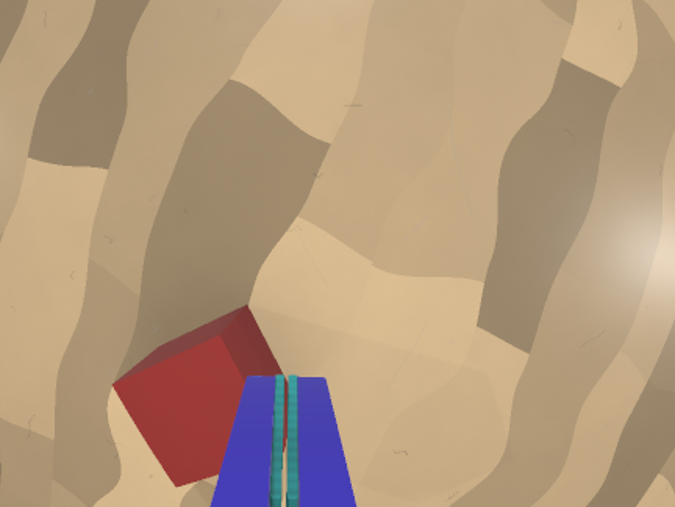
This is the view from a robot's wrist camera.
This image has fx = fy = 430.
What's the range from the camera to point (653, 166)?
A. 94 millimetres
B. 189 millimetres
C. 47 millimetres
B

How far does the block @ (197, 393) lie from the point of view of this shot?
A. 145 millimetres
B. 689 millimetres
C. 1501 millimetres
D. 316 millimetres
A

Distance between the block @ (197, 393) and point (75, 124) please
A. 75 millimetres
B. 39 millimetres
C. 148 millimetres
C

